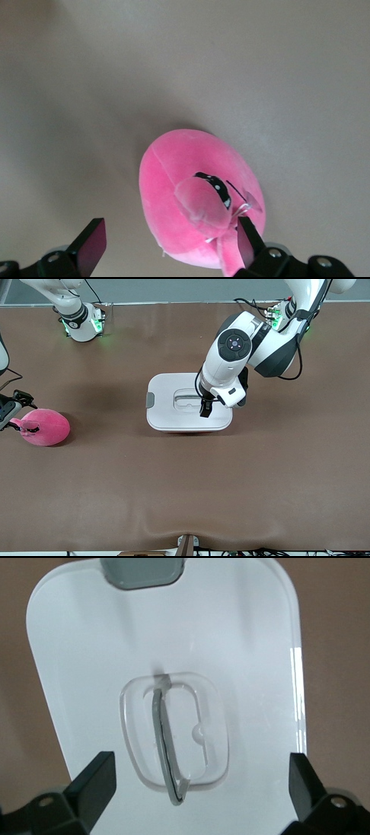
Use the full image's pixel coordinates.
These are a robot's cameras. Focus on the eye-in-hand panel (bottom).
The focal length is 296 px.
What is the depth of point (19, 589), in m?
0.396
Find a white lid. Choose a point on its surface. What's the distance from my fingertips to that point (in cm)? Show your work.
Where the fingertips would meet: at (202, 768), depth ≈ 16.4 cm
White lid: at (233, 615), depth ≈ 23.8 cm
Ahead = object depth - fingertip depth = 23.8 - 16.4 = 7.4 cm
Right of the fingertips ≈ 2.0 cm
Down from the fingertips ≈ -9.6 cm
Distance = √(ahead² + right² + down²) = √(7.4² + 2.0² + (-9.6)²) = 12.3 cm
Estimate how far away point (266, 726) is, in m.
0.273
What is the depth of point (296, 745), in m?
0.277
